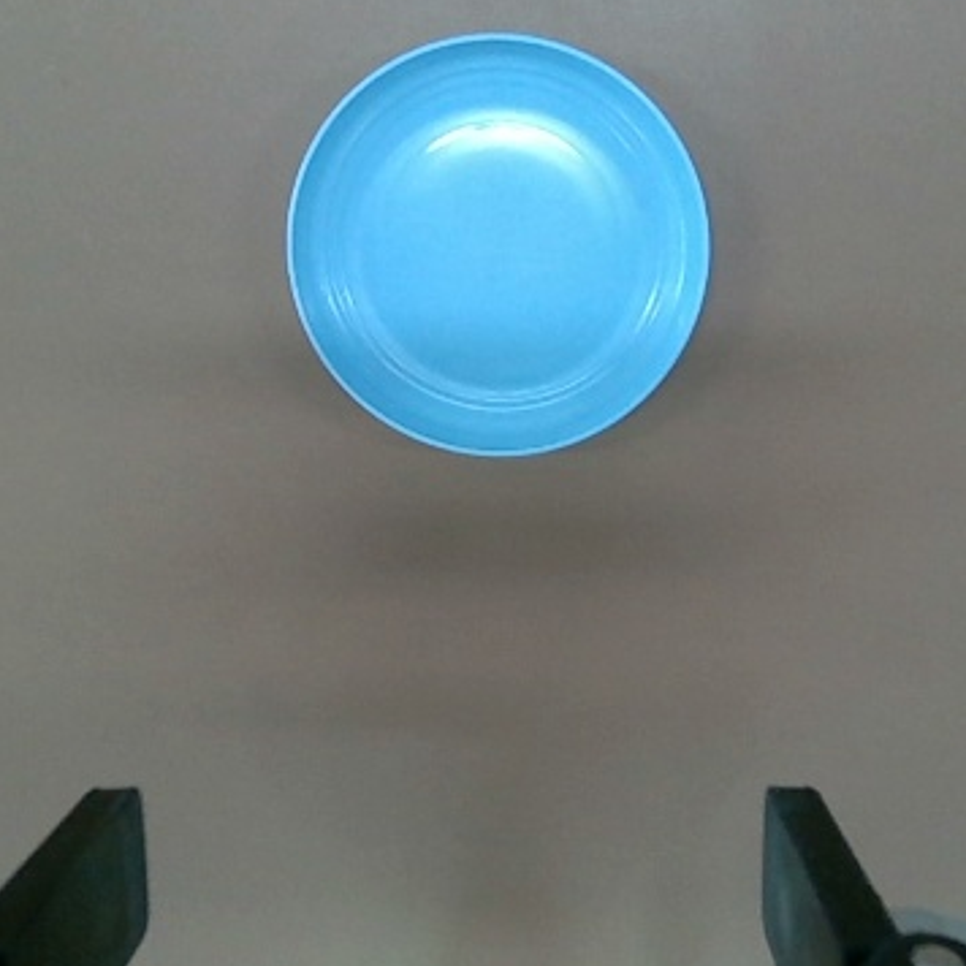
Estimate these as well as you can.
In camera coordinates, the blue plate at x=500, y=248 has a depth of 51.0 centimetres.
